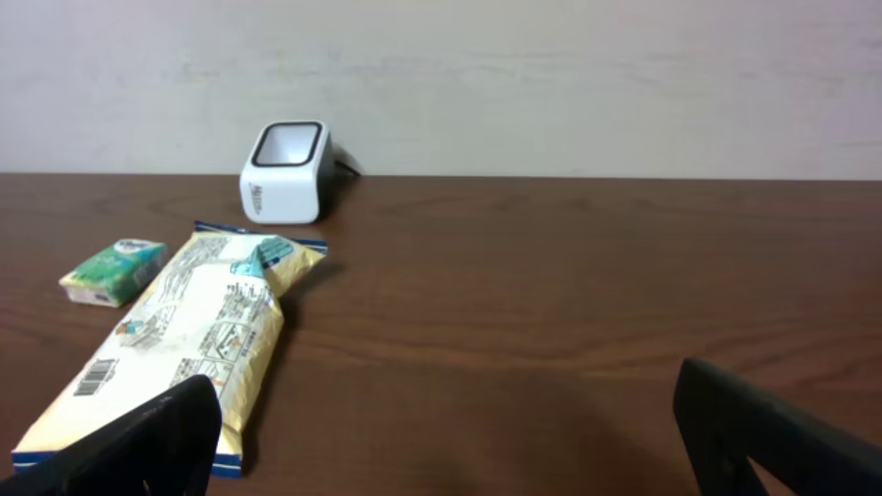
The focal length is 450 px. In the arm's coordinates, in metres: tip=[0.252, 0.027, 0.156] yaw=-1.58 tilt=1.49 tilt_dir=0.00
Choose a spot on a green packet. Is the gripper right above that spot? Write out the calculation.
Green packet: at (108, 280)
Going straight down, the gripper lands: below the image
Error right in the image ≈ -0.287 m
Error up in the image ≈ 0.246 m
Image right, in the arm's axes = (cos(yaw), sin(yaw)) = (cos(-1.58), sin(-1.58)) = (-0.009, -1.000)
Image up, in the arm's axes = (-sin(yaw), cos(yaw)) = (1.000, -0.009)
Move = error right × image right + error up × image up = -0.287 × (-0.009, -1.000) + 0.246 × (1.000, -0.009) = (0.249, 0.285) m
New position = tip + move = (0.252, 0.027) + (0.249, 0.285) = (0.501, 0.312) m
Length of the move = √(0.249² + 0.285²) = 0.378 m
Lined up (within 0.02 m)? 0.378 ≥ 0.02, so no
